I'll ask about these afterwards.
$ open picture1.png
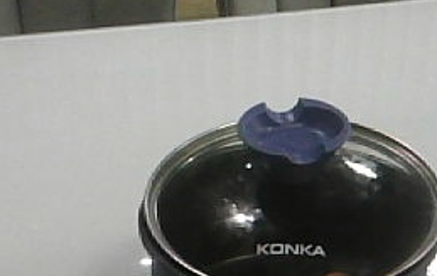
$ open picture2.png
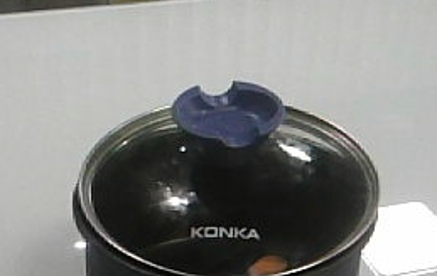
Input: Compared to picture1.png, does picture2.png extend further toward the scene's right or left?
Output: Right.
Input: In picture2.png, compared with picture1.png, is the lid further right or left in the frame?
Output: Left.
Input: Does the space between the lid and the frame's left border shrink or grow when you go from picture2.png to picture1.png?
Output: Grow.
